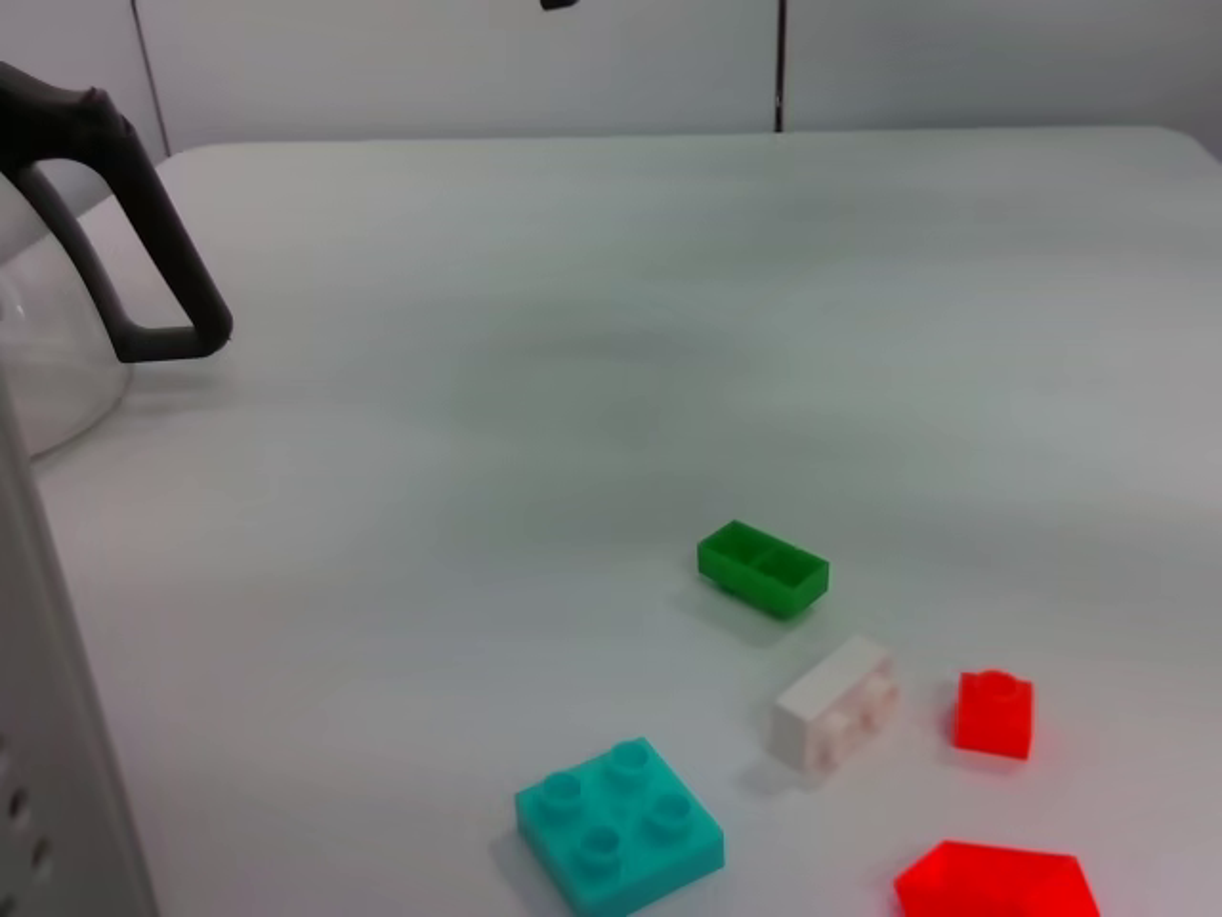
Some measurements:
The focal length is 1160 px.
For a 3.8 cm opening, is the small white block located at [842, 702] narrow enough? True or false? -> true
